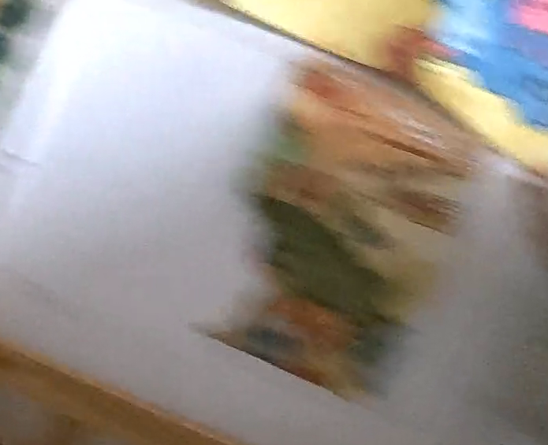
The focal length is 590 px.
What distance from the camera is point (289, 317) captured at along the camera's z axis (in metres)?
0.730

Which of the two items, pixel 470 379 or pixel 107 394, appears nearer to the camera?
pixel 107 394

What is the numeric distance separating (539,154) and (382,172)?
219 mm

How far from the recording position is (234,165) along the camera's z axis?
72.0 cm

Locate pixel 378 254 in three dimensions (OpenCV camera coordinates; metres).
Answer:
(0.130, 0.036, 0.729)

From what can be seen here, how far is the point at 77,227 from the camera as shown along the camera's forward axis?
28.26 inches

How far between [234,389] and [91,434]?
0.627 feet

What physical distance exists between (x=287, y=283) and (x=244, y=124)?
202 millimetres

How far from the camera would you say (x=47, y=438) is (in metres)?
0.670

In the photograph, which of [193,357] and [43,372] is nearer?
[43,372]

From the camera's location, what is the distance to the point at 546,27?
712mm

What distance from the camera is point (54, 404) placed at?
0.666m

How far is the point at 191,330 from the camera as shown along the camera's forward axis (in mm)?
727

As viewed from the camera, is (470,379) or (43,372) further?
(470,379)

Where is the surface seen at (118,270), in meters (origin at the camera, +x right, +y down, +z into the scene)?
(-0.194, 0.058, 0.722)

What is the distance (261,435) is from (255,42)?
0.500 m

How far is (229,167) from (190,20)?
193mm

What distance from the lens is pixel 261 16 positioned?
700 millimetres

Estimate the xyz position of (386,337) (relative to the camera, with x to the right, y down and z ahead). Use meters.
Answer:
(0.145, 0.140, 0.734)

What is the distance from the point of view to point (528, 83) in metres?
0.715

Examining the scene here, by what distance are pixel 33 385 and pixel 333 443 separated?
1.298 ft
